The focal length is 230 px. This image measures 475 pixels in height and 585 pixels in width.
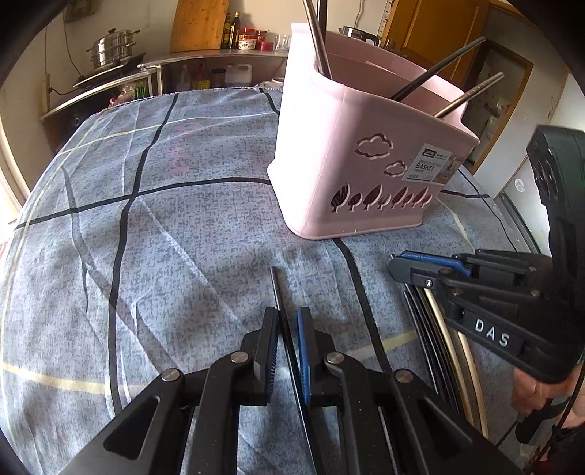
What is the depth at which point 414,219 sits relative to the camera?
19.1 cm

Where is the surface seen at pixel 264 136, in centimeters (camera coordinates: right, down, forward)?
(-2.9, -13.5, 22.9)

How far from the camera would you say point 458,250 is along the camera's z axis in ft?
0.62

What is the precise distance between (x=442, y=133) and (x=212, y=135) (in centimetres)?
22.6

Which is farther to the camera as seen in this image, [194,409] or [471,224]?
[471,224]

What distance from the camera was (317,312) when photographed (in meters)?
0.13

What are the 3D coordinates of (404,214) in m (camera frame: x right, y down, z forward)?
(0.104, -0.037, 0.182)

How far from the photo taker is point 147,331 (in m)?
0.10

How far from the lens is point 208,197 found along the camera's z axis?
0.545 feet

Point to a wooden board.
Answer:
(199, 26)

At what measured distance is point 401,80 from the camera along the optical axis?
0.11m

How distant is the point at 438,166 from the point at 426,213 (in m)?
0.09

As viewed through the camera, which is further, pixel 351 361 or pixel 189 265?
pixel 189 265

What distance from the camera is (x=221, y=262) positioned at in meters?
0.14

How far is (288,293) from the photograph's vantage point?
135 millimetres

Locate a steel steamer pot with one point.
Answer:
(113, 49)

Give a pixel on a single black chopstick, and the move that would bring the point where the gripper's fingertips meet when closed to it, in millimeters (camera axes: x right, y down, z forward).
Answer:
(278,288), offset (-6, -15, 5)

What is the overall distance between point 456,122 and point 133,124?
15.78 inches

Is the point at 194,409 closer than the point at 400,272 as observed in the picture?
Yes

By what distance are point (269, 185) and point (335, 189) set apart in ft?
0.24

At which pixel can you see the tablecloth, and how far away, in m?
(146, 219), 0.145 m
